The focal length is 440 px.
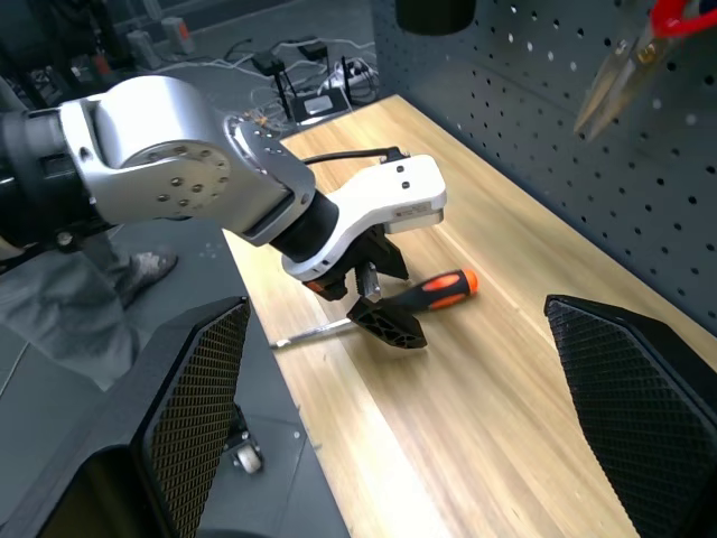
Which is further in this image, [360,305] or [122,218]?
[360,305]

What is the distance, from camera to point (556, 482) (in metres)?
0.269

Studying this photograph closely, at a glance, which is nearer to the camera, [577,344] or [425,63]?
[577,344]

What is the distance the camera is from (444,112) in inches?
20.71

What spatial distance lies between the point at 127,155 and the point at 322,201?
121 millimetres

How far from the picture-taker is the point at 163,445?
62 mm

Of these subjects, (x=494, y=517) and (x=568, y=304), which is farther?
(x=494, y=517)

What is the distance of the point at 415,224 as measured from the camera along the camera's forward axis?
11.31 inches

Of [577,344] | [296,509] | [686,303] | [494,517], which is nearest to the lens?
[577,344]

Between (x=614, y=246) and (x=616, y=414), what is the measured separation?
333mm

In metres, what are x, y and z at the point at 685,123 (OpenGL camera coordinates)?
(0.202, 0.088, -0.265)

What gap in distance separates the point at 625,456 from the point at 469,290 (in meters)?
0.289

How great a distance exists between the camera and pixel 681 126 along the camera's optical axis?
26.7 cm

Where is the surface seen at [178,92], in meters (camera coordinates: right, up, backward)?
(-0.084, 0.085, -0.210)

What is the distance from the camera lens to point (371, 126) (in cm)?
56.8

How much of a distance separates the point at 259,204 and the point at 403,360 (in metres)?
0.167

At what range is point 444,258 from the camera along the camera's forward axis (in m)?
0.401

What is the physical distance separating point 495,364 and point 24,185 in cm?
30.3

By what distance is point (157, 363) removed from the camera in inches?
2.75

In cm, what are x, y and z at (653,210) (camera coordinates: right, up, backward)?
(21.5, 4.2, -31.2)

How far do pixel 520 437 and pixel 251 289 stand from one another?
0.258 metres

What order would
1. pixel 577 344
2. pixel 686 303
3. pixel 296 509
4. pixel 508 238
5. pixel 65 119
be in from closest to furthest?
pixel 577 344 < pixel 65 119 < pixel 686 303 < pixel 508 238 < pixel 296 509

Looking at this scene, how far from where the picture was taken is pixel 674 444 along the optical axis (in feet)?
0.210
